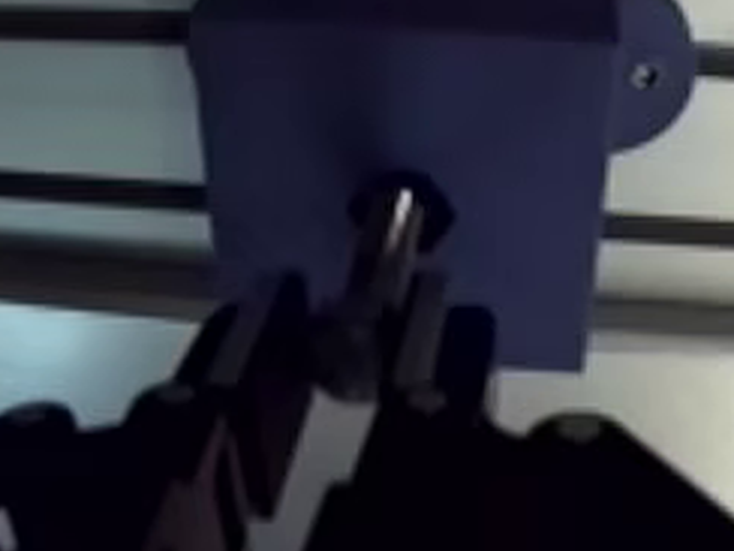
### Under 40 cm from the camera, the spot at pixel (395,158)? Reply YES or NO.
YES

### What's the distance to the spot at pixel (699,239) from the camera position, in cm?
29.3 cm

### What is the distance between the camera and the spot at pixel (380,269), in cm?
18.8 cm

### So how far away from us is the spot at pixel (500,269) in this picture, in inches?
8.5 in

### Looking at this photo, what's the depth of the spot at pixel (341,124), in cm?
20.4 cm

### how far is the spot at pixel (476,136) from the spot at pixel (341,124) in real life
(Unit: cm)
2.4 cm

